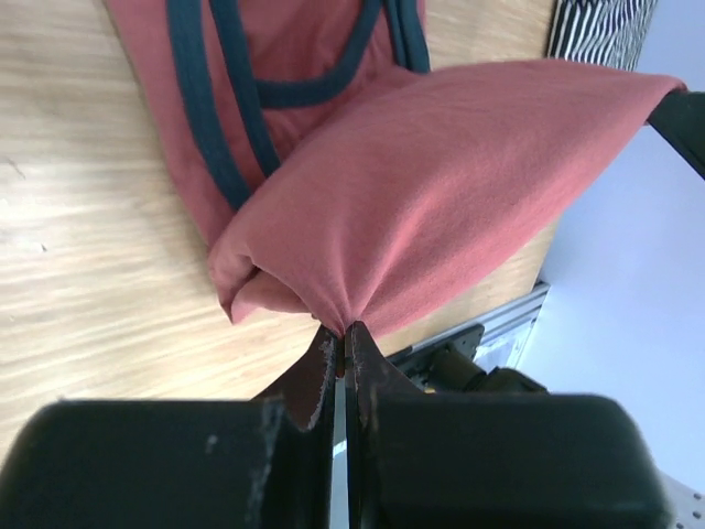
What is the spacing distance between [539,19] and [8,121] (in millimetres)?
437

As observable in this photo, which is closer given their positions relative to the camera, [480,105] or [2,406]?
[480,105]

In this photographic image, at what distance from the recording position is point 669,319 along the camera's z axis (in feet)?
2.107

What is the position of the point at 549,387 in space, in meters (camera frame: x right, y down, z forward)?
(0.372, 0.229, 0.819)

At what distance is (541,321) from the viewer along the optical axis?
80.3cm

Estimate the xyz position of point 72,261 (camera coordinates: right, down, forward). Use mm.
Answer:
(-158, -3, 241)

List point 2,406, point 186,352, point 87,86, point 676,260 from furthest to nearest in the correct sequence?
point 676,260, point 186,352, point 2,406, point 87,86

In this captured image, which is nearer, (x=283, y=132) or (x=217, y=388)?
(x=283, y=132)

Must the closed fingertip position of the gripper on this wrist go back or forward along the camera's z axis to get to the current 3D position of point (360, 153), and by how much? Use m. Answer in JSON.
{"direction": "forward", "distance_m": 0.021}

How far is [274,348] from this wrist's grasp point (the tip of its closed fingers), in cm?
25.0

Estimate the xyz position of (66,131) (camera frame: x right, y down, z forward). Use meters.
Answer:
(-0.142, -0.067, 0.211)

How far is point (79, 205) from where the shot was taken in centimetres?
23.0

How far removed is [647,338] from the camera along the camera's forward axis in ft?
2.207

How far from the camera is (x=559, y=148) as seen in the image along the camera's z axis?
17.4 centimetres

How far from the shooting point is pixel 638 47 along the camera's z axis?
0.511 metres

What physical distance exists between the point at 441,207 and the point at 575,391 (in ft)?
2.505

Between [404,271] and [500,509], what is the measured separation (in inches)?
5.10

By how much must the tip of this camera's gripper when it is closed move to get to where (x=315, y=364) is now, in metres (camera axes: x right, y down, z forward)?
(-0.005, 0.003, -0.054)

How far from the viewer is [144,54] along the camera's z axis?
212mm

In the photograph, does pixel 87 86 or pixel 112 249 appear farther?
pixel 112 249

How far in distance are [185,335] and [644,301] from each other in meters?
0.671

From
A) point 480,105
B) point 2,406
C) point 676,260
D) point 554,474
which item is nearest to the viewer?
point 554,474

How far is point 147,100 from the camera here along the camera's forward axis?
0.228 m

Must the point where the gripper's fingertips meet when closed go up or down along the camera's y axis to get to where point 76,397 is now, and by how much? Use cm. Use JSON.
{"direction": "down", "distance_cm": 6.7}

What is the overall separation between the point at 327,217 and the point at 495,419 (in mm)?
127

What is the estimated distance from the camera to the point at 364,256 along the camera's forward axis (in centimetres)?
14.7

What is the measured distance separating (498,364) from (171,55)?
2.365 feet
